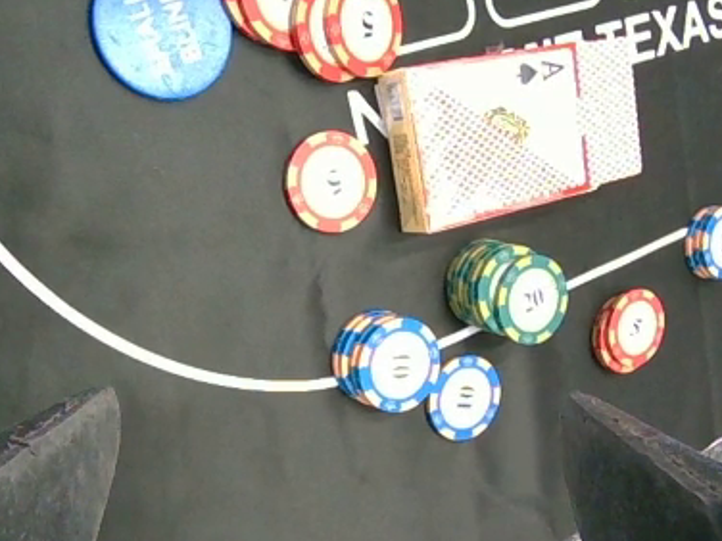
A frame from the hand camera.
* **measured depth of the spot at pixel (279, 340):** 299mm
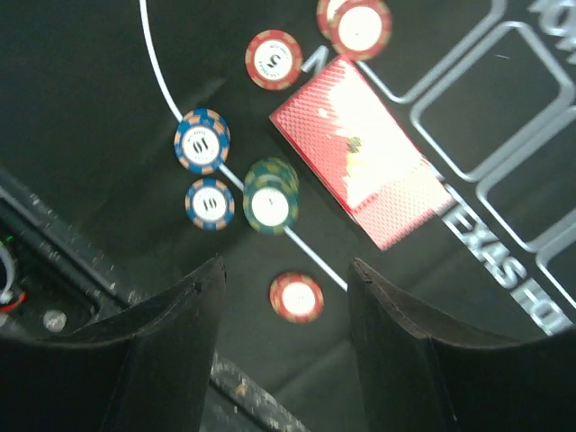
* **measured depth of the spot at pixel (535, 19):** 236mm
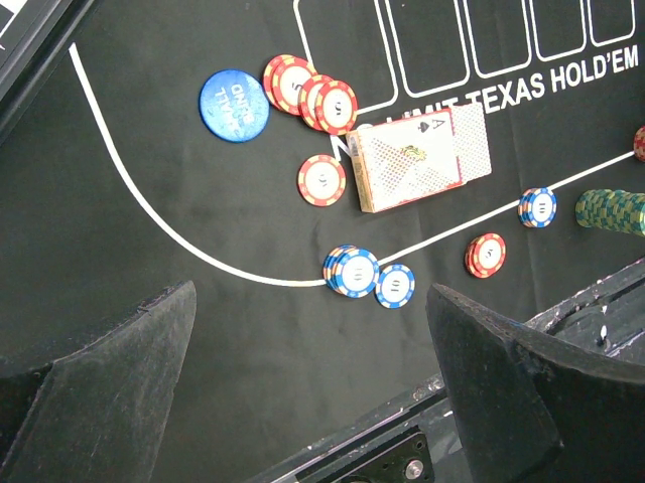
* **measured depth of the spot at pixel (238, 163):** 286mm
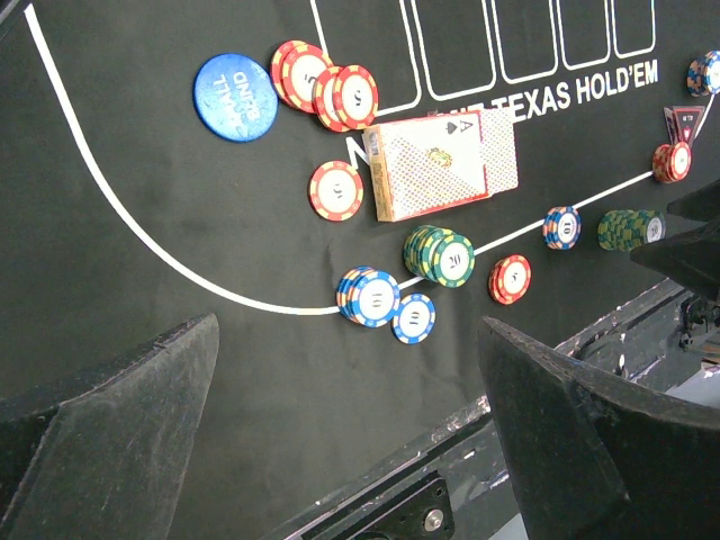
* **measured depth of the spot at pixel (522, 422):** 111mm
